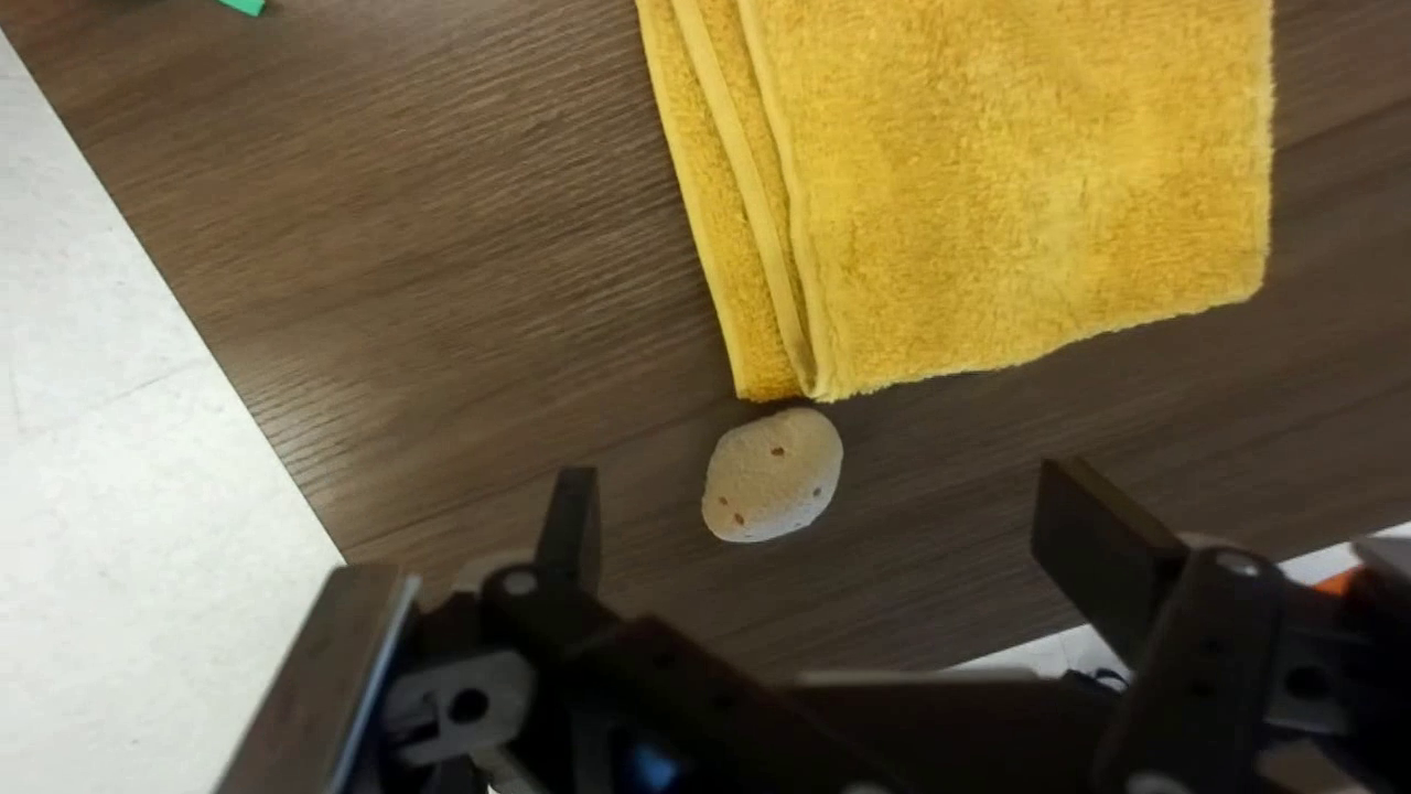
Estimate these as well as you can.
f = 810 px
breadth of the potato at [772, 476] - 0.06 meters
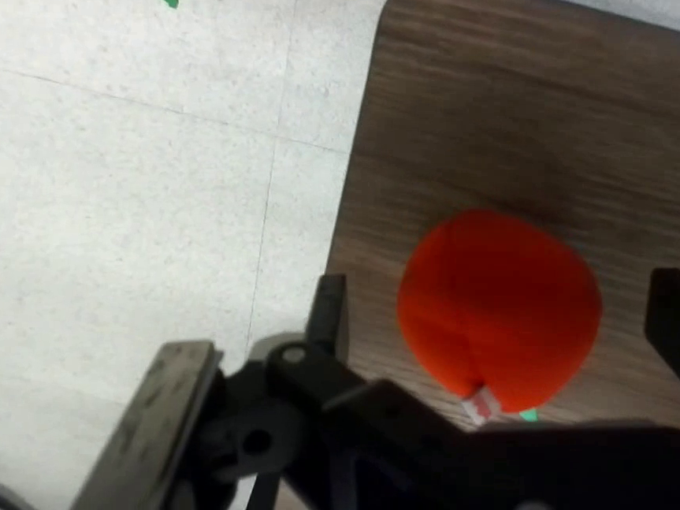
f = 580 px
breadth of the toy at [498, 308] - 0.05 meters
